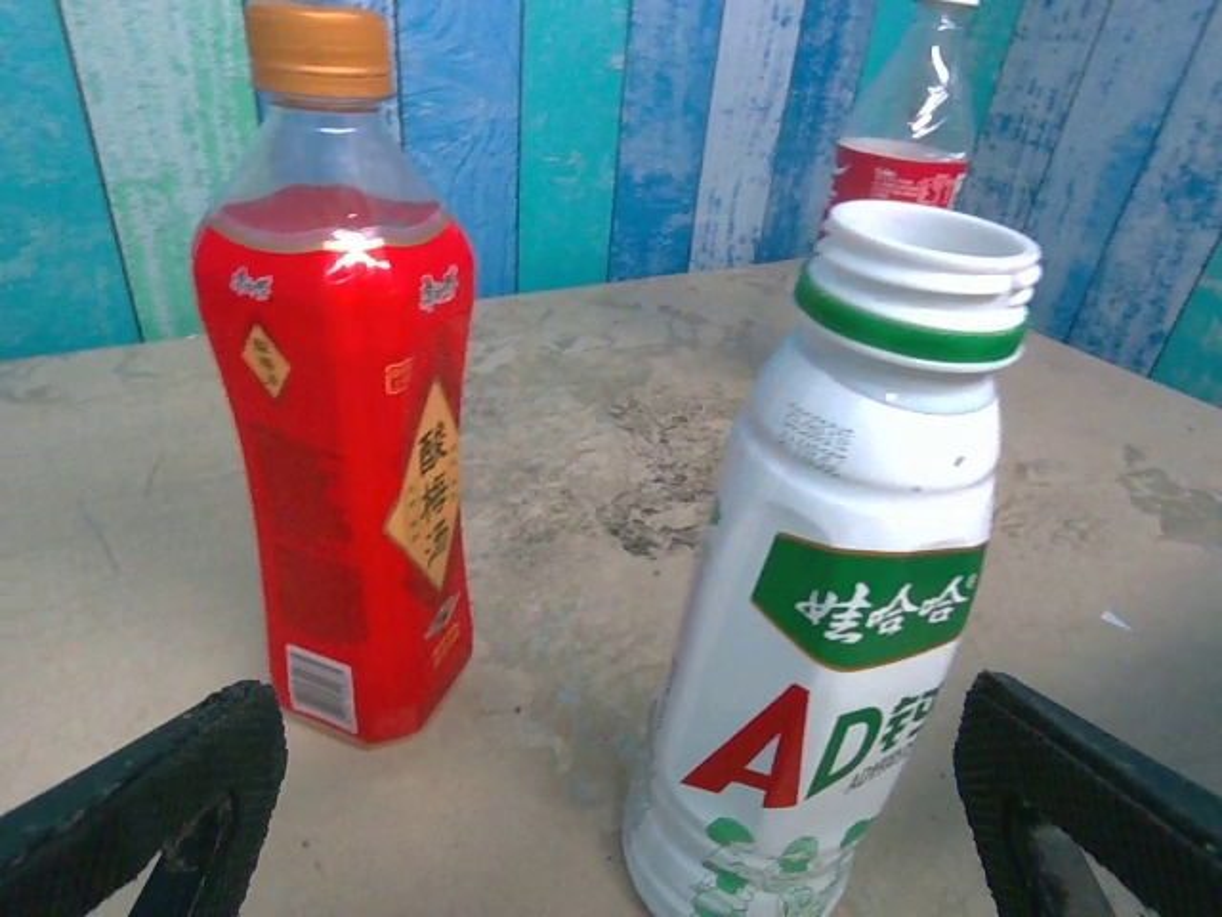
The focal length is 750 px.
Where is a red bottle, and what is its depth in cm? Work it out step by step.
Location: (354, 440)
Endpoints: (220, 371), (464, 371)
Size in pixels = 464 - 220 = 244 px
Real size: about 6.3 cm
Depth = focal length * real size / size in pixels = 750 * 6.3 / 244 = 19.4 cm
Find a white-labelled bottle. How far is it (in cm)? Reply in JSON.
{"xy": [841, 631], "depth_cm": 13.8}
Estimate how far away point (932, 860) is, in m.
0.242
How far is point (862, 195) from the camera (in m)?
0.402
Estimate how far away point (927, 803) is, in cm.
25.9
